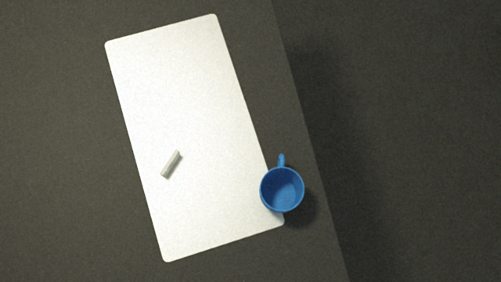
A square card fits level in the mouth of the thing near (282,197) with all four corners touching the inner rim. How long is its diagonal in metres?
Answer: Around 0.082 metres.
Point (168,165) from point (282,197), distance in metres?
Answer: Around 0.239 metres.
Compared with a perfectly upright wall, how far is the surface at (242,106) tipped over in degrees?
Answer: Around 89 deg.
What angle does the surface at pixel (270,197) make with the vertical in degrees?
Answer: Around 90 deg.
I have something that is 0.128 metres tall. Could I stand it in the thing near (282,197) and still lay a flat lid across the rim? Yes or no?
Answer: No.
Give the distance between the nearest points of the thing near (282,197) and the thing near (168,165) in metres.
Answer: Around 0.178 metres.
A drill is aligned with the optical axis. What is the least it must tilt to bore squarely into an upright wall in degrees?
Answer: Around 75 deg.
